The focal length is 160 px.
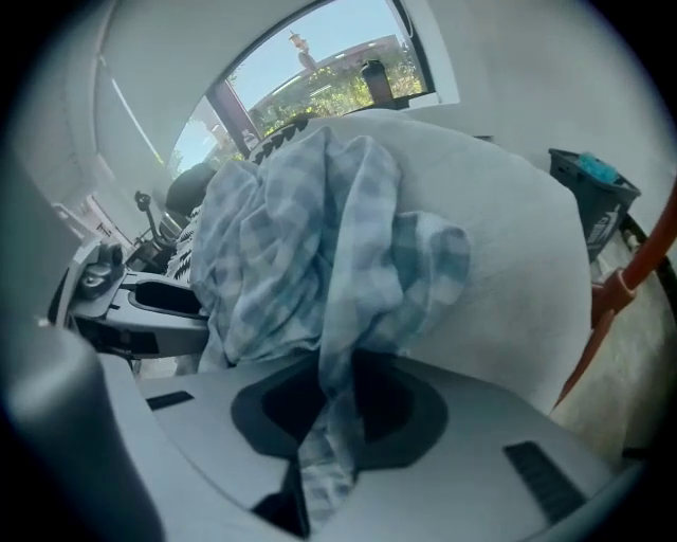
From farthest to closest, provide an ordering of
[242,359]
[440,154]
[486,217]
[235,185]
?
[235,185] > [242,359] > [440,154] > [486,217]

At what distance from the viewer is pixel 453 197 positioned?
6.2cm

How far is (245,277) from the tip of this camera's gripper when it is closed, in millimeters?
80

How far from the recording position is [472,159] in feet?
0.20

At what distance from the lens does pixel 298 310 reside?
9.8cm

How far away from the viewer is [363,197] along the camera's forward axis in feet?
0.28

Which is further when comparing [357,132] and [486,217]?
[357,132]

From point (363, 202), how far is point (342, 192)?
26mm

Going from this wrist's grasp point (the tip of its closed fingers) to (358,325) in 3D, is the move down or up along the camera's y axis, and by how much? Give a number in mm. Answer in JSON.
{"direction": "up", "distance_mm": 25}

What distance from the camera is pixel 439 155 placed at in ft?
0.23

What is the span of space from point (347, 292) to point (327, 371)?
0.05 meters

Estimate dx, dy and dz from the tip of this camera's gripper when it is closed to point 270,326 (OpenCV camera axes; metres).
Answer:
(-0.040, -0.018, -0.010)

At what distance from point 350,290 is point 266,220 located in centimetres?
8.1

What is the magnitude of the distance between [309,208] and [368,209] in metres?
0.04

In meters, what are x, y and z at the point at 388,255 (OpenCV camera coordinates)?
(0.027, -0.010, 0.088)

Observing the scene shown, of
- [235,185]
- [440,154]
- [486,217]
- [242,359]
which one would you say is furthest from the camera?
[235,185]

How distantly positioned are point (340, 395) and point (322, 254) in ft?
0.30

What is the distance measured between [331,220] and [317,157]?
5.3 centimetres

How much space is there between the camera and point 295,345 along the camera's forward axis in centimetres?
9.4

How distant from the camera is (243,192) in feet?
0.40

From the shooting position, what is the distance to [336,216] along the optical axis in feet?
0.34

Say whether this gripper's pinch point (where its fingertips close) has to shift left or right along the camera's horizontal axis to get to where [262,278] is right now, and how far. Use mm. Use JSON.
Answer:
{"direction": "left", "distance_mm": 46}

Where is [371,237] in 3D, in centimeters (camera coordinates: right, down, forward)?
(1.6, -1.9, 8.3)

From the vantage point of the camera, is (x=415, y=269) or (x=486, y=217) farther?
(x=415, y=269)

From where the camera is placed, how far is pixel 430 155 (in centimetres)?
7.4

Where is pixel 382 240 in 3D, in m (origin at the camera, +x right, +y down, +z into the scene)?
(0.022, -0.017, 0.084)
